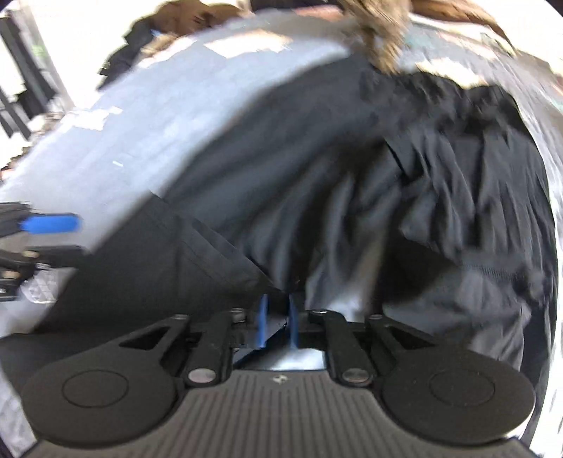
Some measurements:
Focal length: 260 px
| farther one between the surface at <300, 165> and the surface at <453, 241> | the surface at <300, 165> |
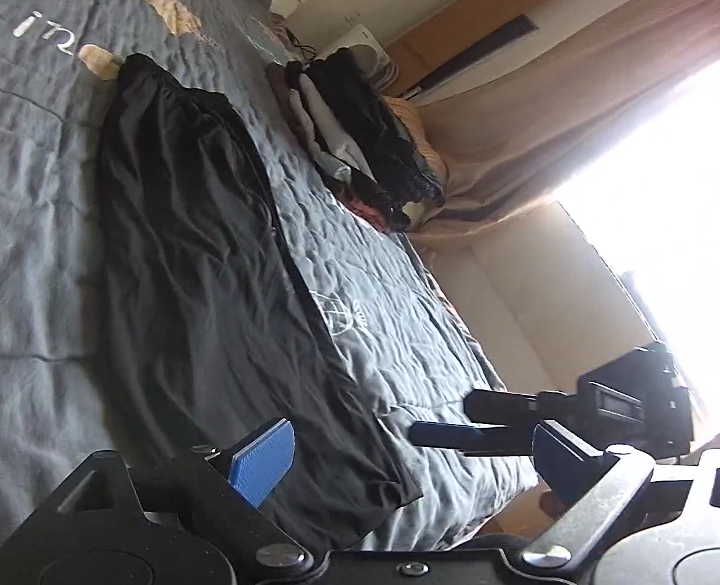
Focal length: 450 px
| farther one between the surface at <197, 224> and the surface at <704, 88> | the surface at <704, 88> |
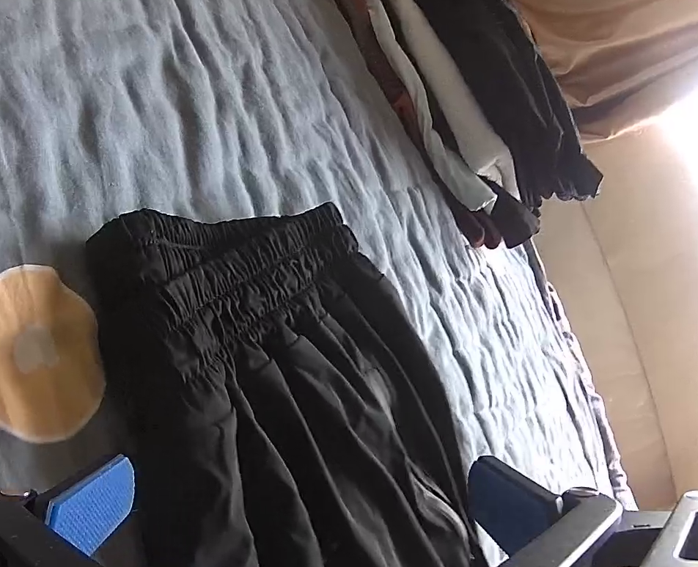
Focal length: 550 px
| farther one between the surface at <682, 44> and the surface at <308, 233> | the surface at <682, 44> |
